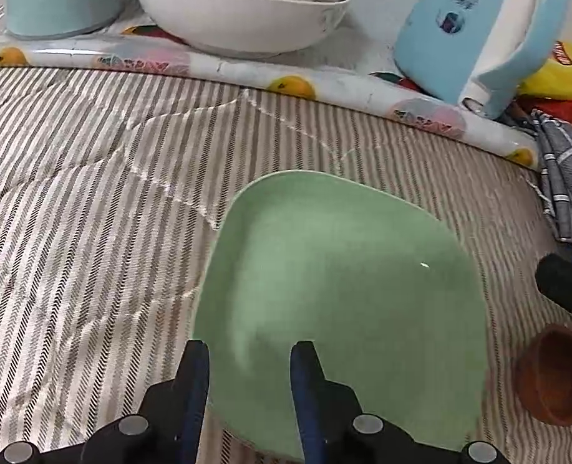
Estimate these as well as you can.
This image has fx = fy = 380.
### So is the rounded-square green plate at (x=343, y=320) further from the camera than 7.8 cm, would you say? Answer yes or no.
yes

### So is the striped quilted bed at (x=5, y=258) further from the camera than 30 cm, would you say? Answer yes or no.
no

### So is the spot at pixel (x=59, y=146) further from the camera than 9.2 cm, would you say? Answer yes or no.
yes

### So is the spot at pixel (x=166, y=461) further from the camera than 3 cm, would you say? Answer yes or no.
yes

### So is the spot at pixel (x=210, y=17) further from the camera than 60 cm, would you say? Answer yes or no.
no

